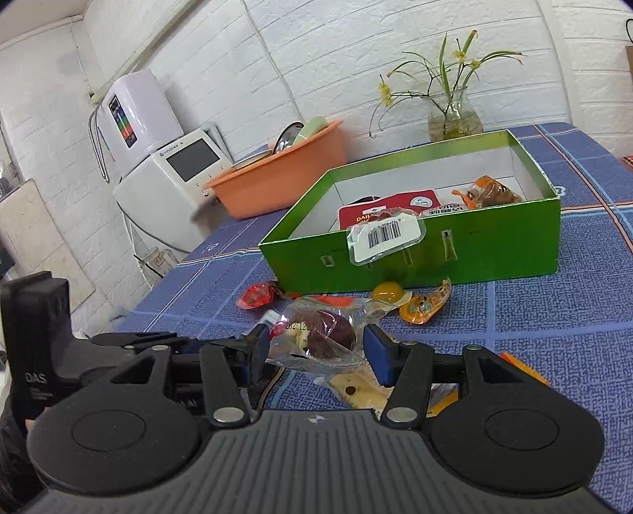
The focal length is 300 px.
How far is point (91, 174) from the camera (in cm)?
88.4
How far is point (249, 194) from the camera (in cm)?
60.3
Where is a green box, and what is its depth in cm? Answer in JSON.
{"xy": [494, 253], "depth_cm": 19.7}
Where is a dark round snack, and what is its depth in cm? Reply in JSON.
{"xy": [320, 336], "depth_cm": 13.4}
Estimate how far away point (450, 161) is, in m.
0.355
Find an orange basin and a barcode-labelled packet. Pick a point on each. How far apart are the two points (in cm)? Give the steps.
Orange basin: at (285, 178), depth ≈ 54.0 cm
Barcode-labelled packet: at (385, 237), depth ≈ 21.4 cm
Gap across the image ≈ 17.3 cm
Depth gap = 54.0 - 21.4 = 32.6 cm
Distance = √(gap across the image² + depth gap²) = √(17.3² + 32.6²) = 36.9 cm
